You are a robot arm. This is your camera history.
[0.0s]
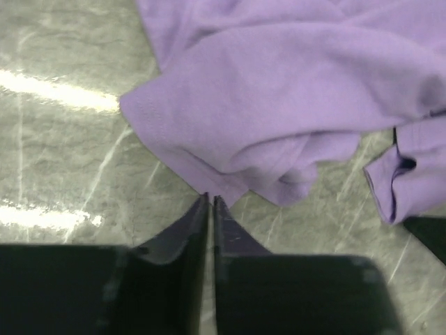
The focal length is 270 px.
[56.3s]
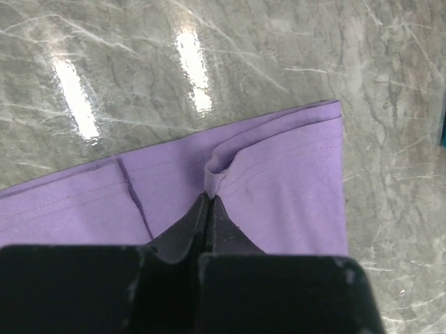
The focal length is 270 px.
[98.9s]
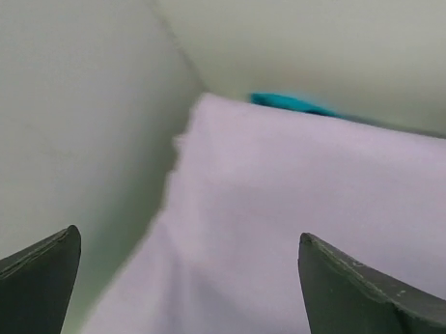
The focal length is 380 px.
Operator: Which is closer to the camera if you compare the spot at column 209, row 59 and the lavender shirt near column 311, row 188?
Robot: lavender shirt near column 311, row 188
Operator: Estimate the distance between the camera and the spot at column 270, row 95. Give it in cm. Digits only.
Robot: 30.0
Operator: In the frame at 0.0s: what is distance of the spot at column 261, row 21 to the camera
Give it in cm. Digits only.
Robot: 17.3
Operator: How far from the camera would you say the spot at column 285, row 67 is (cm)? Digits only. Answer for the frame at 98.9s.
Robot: 25.4
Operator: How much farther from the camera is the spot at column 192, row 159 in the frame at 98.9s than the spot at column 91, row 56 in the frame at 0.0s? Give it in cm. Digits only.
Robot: 10.4
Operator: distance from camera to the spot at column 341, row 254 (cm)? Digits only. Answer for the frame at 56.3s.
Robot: 23.2
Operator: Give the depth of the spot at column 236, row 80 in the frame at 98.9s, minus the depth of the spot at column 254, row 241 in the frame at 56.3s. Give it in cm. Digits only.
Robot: 9.4
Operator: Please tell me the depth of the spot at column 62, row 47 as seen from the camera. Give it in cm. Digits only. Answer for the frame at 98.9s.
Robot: 21.1
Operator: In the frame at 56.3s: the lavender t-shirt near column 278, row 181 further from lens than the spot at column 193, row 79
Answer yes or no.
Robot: Yes.
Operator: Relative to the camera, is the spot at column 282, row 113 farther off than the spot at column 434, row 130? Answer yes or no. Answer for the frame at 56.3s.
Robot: No.
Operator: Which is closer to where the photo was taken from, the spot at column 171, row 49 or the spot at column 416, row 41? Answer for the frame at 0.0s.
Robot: spot at column 171, row 49
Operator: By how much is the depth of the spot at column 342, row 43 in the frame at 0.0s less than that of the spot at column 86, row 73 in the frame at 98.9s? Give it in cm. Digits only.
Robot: 5.7
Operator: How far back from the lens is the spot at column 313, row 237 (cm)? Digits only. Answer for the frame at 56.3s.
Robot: 22.0
